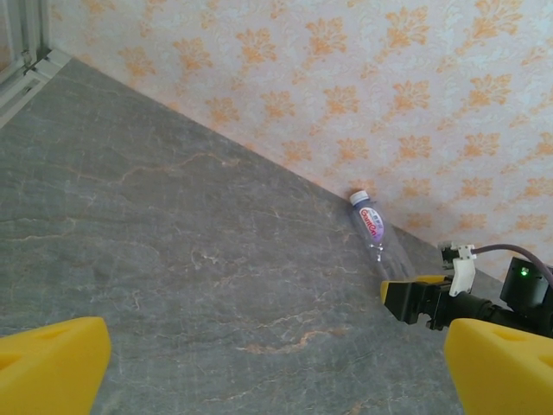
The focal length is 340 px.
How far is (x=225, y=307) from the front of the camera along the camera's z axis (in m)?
0.43

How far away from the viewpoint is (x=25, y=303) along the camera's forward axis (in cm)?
33.5

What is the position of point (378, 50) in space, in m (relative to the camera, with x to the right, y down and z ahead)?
(0.135, -0.200, 0.429)

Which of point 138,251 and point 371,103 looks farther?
point 371,103

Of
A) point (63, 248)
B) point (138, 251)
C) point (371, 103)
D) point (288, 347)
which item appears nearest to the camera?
point (63, 248)

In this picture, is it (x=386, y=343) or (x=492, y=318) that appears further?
(x=386, y=343)

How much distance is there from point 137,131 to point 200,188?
12.2 cm

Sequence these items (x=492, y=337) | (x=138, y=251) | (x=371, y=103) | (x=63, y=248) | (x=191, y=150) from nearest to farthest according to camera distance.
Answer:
1. (x=492, y=337)
2. (x=63, y=248)
3. (x=138, y=251)
4. (x=371, y=103)
5. (x=191, y=150)

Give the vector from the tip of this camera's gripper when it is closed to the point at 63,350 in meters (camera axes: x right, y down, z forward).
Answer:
(-0.048, -0.003, -0.018)

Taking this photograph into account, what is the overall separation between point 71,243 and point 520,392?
41.9 cm

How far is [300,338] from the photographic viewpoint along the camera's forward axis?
462 millimetres

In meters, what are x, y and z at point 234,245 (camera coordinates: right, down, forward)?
(-0.053, 0.052, 0.481)

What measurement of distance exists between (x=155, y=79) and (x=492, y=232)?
0.67 meters

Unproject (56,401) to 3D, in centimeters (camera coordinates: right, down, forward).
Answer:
(-4.7, 4.2, 7.4)

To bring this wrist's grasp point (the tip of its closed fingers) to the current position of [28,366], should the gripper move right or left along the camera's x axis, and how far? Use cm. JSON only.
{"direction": "left", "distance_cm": 4.9}

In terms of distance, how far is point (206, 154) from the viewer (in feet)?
1.76

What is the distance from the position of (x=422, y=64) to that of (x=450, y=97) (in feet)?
0.22

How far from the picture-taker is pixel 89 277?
373mm

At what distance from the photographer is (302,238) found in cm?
54.8

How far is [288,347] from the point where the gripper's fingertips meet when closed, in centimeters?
38.3

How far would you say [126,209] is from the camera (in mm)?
431

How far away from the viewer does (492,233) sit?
0.66 metres

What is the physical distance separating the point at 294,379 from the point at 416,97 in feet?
1.35

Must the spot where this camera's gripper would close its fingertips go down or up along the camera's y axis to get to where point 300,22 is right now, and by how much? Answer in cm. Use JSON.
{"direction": "up", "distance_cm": 26.6}

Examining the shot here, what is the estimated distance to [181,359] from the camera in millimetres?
379

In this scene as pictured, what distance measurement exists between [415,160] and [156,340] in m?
0.46

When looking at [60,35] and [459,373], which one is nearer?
[459,373]
